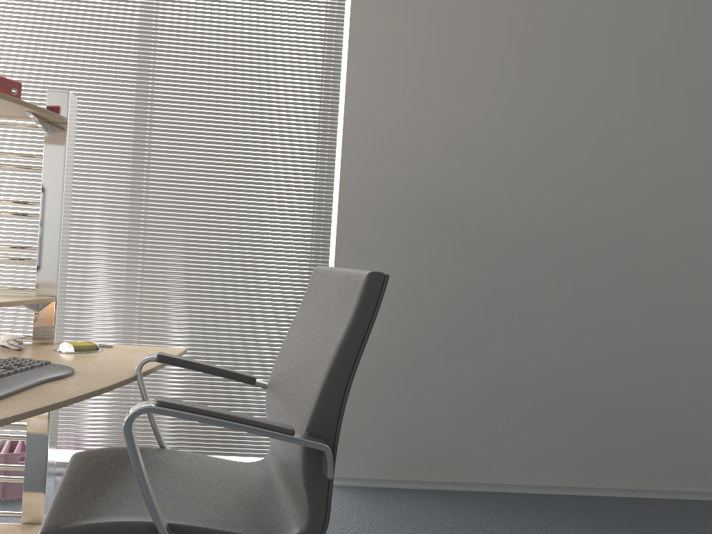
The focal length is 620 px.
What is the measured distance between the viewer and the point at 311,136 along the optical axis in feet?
9.85

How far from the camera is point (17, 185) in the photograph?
2.91m

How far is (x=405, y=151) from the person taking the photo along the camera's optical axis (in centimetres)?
296

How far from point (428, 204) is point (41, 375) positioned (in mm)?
1949

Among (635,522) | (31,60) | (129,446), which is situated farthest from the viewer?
(31,60)

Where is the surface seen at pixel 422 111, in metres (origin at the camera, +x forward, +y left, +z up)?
(2.97, -0.32, 0.75)

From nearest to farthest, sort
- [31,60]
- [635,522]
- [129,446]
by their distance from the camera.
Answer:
[129,446], [635,522], [31,60]

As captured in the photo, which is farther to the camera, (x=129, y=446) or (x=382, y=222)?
(x=382, y=222)

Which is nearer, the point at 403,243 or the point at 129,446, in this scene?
the point at 129,446

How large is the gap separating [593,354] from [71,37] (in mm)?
2940

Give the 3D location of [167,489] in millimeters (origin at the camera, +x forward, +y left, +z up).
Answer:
(1356, 413, -488)

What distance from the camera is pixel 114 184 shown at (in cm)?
294

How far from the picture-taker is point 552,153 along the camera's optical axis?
3.01 meters

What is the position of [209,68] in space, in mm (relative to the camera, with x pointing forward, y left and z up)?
(2963, 703, 954)

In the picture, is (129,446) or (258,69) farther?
(258,69)

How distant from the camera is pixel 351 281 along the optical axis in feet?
4.50

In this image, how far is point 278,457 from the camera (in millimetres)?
1590

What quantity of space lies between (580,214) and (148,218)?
6.87 ft

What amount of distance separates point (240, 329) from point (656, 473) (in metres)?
2.18

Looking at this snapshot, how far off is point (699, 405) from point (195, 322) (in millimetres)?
2526

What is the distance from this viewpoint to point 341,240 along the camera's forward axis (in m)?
2.95

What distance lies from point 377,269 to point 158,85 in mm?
1369

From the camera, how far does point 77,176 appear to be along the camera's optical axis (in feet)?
9.62
